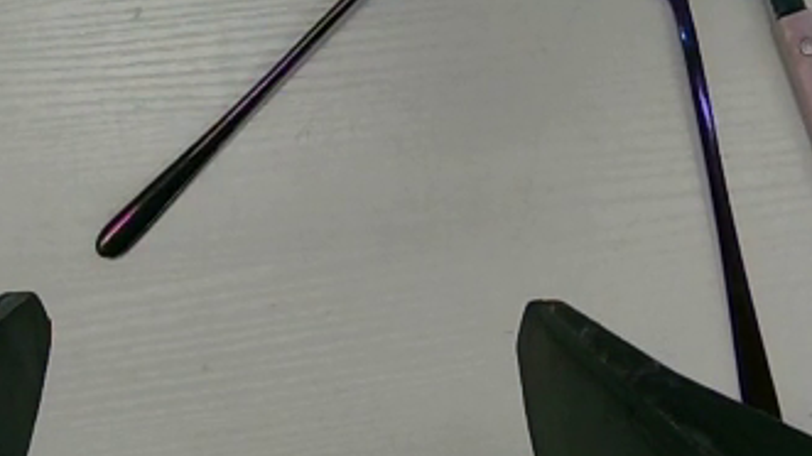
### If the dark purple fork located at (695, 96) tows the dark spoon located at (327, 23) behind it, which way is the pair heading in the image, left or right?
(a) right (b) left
(a)

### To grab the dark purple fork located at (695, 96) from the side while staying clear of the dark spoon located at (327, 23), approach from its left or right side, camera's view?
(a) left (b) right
(b)

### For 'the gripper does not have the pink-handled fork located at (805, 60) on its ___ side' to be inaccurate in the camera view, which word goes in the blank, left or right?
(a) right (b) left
(a)

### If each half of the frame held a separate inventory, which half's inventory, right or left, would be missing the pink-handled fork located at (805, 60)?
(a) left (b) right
(a)

